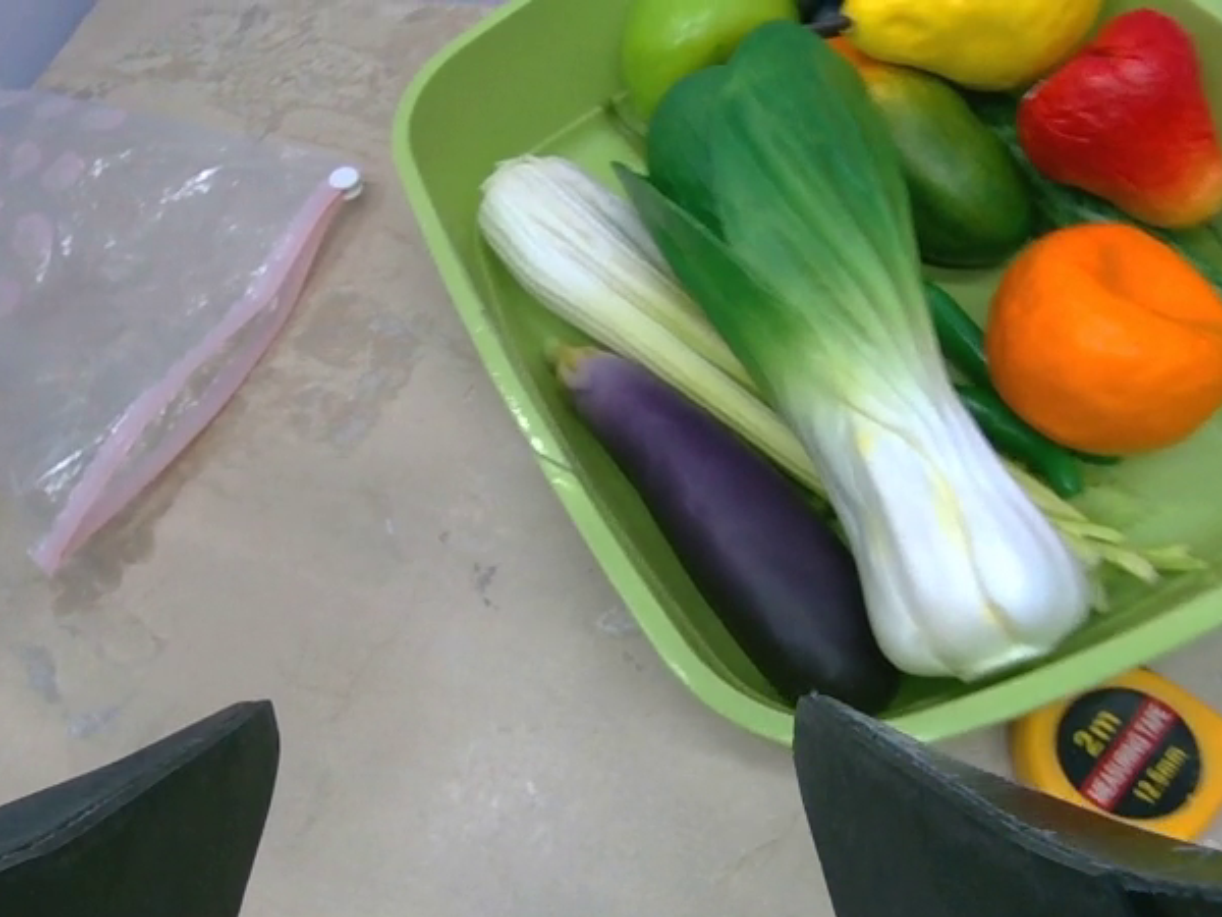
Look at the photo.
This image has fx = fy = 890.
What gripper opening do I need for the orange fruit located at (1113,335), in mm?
77 mm
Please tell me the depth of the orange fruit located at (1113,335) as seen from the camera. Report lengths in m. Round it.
0.27 m
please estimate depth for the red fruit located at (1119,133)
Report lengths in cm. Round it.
30 cm
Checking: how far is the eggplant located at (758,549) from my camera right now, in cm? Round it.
30 cm
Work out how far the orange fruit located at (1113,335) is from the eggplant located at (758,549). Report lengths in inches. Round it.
5 in
